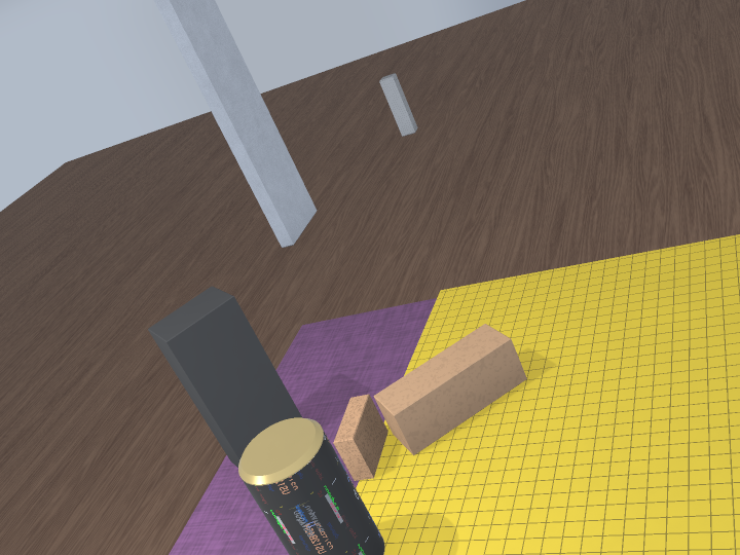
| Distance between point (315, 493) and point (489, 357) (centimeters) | 21.9 |
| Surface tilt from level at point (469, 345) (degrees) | 0 |
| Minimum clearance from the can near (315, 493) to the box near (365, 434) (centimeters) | 5.6 |
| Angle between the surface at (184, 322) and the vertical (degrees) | 89 |
